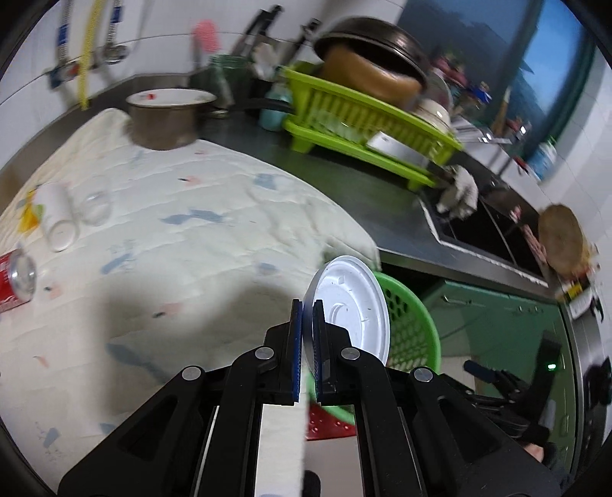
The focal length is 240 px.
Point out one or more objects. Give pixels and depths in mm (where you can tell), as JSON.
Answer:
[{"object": "sink", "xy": [486, 229], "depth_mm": 612}, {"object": "white paper cup", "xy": [57, 220]}, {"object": "yellow wrapper", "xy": [29, 214]}, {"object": "green mesh basket", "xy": [417, 325]}, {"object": "red cola can", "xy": [15, 275]}, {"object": "metal pot", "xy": [165, 122], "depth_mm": 320}]

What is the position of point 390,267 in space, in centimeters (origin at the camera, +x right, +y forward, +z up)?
(15.6, 42.8, -3.9)

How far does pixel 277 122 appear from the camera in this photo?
508mm

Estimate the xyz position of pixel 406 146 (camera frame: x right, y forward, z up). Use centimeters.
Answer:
(19.4, 41.1, 19.9)

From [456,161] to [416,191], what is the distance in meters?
0.390

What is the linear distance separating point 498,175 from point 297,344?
3.383 feet

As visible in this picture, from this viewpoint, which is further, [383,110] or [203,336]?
[383,110]

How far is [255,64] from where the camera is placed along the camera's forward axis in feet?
1.531

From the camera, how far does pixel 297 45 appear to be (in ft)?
1.647

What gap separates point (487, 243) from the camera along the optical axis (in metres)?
0.553

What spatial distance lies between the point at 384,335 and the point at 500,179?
0.957m

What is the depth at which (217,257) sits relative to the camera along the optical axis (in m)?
0.264

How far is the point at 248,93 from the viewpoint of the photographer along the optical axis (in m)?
0.524

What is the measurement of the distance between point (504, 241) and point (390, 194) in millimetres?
518

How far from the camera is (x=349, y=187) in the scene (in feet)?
1.507

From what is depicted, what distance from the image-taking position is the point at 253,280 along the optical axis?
26.1 cm

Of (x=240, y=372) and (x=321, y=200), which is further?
(x=321, y=200)

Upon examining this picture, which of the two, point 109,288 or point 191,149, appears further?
point 191,149
